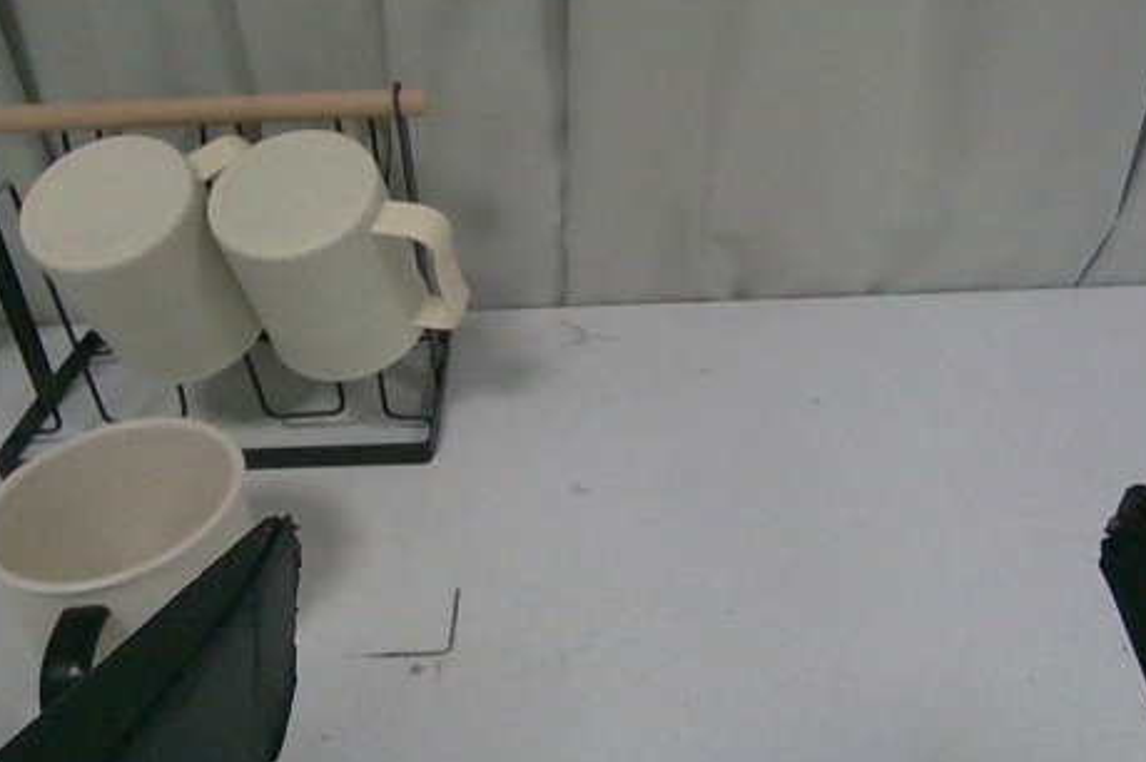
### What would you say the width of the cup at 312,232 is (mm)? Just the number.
83

